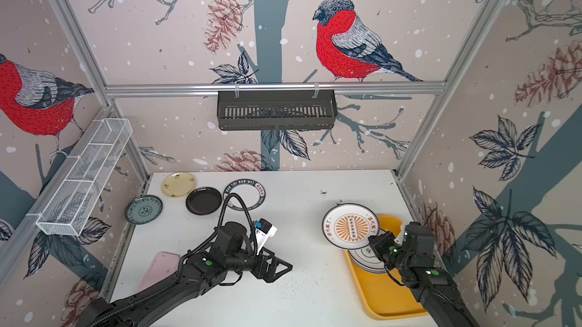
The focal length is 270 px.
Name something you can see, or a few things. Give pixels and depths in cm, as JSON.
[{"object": "far green lettered rim plate", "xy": [259, 188], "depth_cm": 115.9}, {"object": "black small plate", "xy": [205, 200], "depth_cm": 110.1}, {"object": "yellow small plate", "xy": [183, 184], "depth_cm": 118.5}, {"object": "black hanging wire basket", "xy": [316, 109], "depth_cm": 95.0}]
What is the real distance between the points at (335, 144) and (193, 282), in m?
0.870
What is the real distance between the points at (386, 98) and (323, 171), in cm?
38.2
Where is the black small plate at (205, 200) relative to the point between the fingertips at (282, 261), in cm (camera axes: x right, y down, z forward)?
-29.0, -17.0, 33.2
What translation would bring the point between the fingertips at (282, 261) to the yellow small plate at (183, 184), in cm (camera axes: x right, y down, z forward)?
-40.0, -24.2, 41.6
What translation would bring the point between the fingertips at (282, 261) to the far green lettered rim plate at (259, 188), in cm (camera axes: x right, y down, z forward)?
-6.4, -22.1, 38.9
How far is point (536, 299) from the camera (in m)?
0.647
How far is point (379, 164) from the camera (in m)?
1.224
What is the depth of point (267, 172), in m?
1.253
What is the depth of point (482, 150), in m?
0.795
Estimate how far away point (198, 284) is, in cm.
55.8
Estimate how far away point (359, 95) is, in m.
0.991
